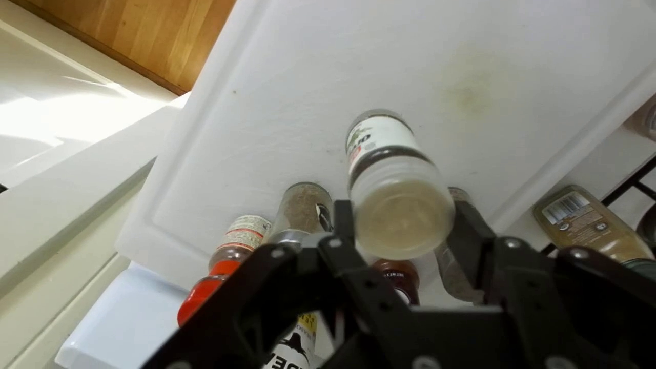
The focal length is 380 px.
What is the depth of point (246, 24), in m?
0.272
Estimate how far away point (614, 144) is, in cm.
33.4
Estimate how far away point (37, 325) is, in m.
0.410
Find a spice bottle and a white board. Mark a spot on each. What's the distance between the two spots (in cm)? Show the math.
Spice bottle: pixel (402, 200), depth: about 16.4 cm
White board: pixel (513, 78), depth: about 27.7 cm
Gap in the image plane: about 13.5 cm
Depth gap = 27.7 - 16.4 = 11.3 cm
Total distance = sqrt(gap in the image plane^2 + depth gap^2) = sqrt(13.5^2 + 11.3^2) = 17.6 cm
